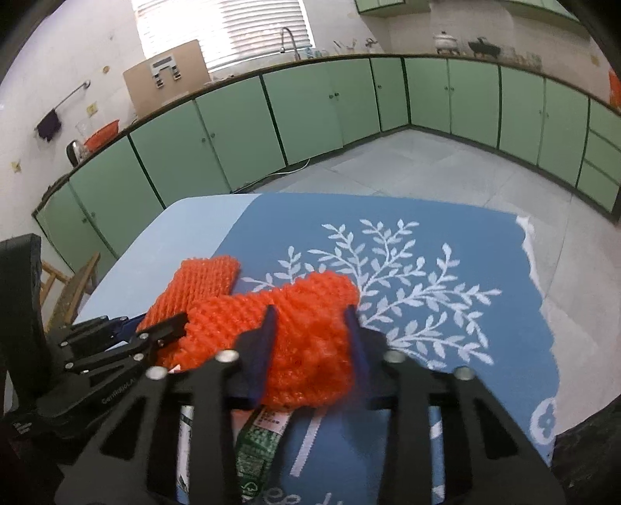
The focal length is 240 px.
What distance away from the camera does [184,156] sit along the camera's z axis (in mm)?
1156

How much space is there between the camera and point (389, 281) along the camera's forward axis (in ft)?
0.562

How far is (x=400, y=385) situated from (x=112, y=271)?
0.421 meters

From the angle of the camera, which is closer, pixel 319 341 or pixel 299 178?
pixel 319 341

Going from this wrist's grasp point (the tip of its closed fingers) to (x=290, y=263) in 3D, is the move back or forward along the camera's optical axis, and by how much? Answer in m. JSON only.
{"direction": "forward", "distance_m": 0.079}

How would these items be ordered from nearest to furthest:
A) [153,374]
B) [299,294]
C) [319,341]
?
[153,374], [319,341], [299,294]

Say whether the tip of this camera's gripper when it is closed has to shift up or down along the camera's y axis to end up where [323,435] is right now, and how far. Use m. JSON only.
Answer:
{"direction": "down", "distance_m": 0.065}

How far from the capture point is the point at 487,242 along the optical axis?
173mm

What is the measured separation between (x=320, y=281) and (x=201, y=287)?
0.355ft

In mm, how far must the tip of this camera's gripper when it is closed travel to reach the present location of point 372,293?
59

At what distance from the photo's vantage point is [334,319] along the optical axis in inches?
4.20

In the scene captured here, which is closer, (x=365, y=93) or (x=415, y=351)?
(x=415, y=351)

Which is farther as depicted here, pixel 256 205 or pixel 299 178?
pixel 299 178

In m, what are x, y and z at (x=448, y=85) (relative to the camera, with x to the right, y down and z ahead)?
(1.076, -1.328, 1.282)

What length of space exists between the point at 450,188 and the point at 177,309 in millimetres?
1313

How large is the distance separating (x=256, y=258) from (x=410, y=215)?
157mm

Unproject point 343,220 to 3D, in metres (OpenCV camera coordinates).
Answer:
(0.032, -0.034, 0.237)

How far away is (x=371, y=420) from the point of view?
10.5 centimetres

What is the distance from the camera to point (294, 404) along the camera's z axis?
0.090 metres

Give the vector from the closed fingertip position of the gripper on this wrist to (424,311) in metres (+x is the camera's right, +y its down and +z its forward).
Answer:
(0.076, 0.003, 0.017)

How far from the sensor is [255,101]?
119.2cm

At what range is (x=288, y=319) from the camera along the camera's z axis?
0.360 ft

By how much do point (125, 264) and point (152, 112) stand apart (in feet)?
3.809

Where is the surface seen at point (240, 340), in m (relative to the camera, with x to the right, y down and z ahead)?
(-0.029, 0.035, 0.089)

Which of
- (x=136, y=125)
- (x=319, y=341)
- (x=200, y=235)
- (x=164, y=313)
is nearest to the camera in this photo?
(x=319, y=341)

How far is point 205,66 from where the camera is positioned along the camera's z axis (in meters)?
1.050

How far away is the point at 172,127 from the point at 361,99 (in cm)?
134.3
